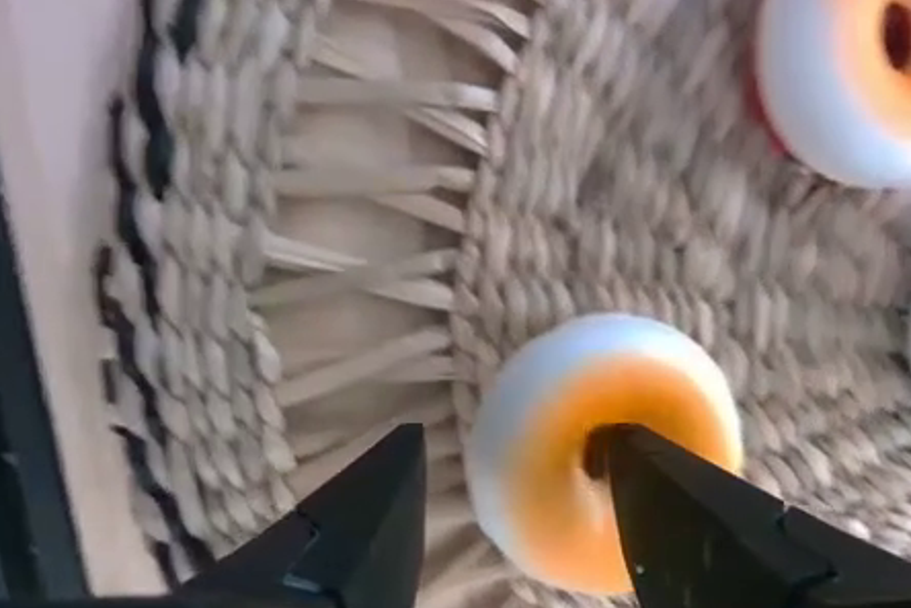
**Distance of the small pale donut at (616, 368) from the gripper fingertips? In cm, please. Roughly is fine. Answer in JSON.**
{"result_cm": 2}

